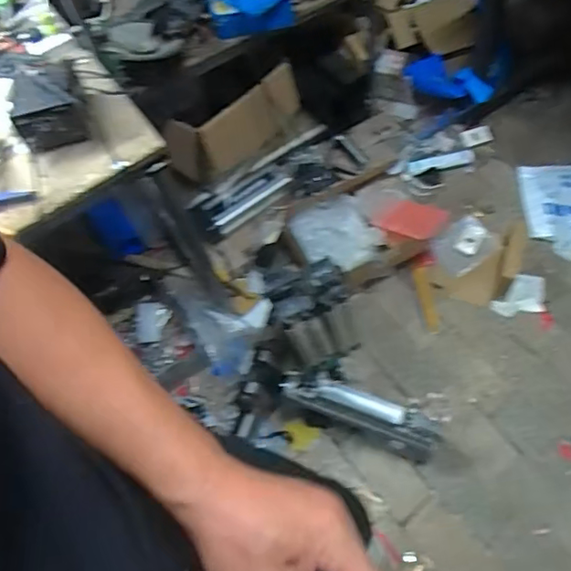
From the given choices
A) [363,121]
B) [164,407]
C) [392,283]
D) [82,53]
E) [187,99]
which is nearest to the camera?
[164,407]

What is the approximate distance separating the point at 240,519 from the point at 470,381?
3.914ft

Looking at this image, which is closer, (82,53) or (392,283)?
(82,53)

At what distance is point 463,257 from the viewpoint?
1571mm

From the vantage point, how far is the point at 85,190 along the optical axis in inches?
39.80

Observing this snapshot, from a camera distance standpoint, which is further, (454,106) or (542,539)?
(454,106)

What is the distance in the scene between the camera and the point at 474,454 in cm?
134.6

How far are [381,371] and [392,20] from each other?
1139 mm

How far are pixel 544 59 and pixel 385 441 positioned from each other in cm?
138.1

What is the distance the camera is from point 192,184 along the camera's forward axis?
1647 mm

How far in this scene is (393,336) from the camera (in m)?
1.508

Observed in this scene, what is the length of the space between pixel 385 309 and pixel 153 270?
2.250 feet

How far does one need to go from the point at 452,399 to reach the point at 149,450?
116.9cm

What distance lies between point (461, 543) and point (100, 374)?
3.794 ft

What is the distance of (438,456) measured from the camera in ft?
4.421

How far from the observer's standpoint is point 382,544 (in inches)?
51.01

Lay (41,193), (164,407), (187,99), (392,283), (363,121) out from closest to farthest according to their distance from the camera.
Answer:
(164,407) < (41,193) < (187,99) < (392,283) < (363,121)

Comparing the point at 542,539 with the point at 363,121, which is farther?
the point at 363,121

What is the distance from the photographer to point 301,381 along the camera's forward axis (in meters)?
1.327

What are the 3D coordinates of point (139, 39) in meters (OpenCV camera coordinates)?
(-0.338, -0.577, 1.273)

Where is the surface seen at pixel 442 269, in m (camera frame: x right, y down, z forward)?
(0.465, -0.048, 1.575)

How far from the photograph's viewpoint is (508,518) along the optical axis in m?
1.282

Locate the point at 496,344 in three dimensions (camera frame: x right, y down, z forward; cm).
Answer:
(57.6, 15.9, 146.1)
